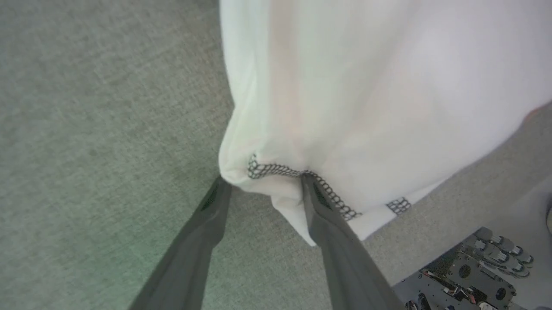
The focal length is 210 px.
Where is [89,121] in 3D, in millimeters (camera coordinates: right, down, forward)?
(-67, -11, 74)

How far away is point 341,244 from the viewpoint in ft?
0.223

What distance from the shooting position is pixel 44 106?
71 mm

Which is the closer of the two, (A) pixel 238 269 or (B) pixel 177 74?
(B) pixel 177 74

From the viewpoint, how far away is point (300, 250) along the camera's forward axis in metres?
0.106

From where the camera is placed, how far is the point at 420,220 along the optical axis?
0.123 metres

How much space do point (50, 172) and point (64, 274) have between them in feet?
0.142

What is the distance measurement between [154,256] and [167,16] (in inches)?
3.72

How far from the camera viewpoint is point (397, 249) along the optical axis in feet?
0.403

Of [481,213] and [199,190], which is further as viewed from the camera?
[481,213]

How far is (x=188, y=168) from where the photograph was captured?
84 millimetres

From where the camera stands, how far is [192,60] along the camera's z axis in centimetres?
7.8

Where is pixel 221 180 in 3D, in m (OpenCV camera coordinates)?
(-0.022, 0.013, 0.089)

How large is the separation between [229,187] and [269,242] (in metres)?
0.036

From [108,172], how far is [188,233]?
4.1 centimetres

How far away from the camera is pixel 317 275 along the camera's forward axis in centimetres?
11.0

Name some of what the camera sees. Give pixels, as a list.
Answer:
- grey chain-like stitching (276, 170)
